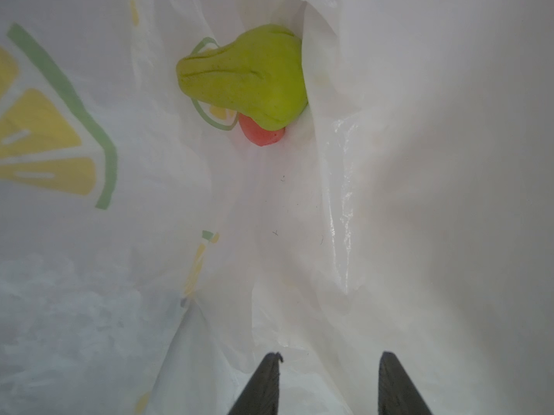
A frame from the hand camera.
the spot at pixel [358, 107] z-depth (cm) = 12.8
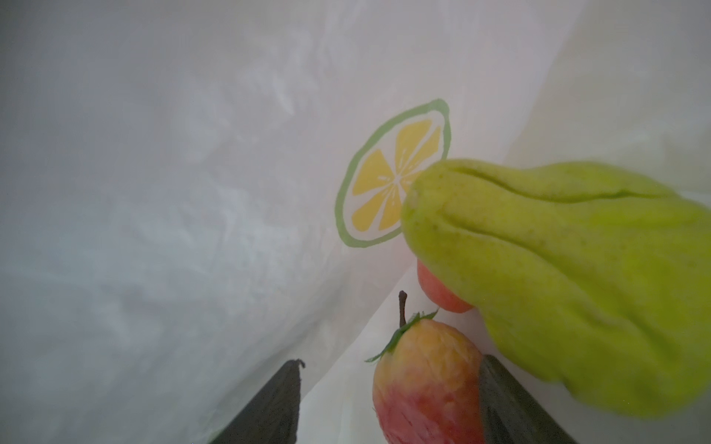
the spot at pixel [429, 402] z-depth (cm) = 9.2
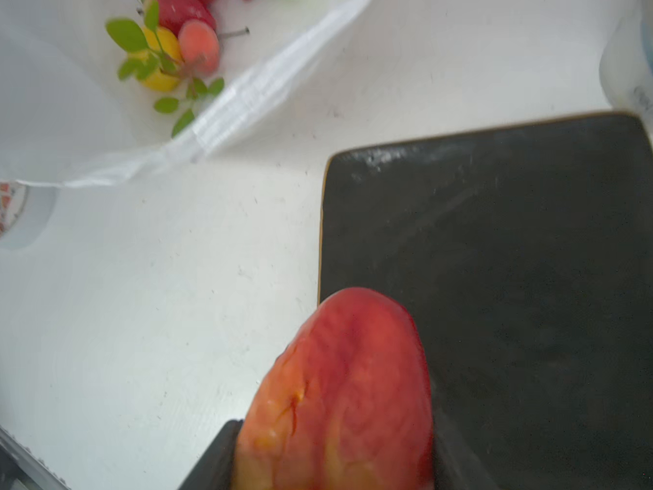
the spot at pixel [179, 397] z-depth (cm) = 25.2
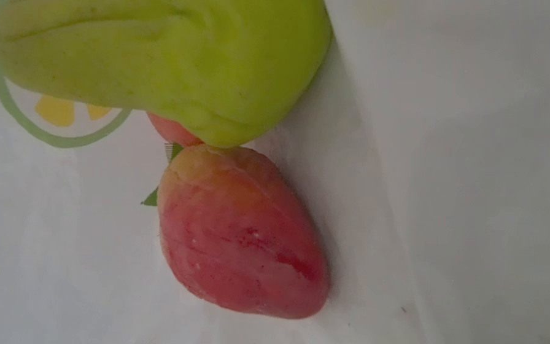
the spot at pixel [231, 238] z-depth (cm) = 12.1
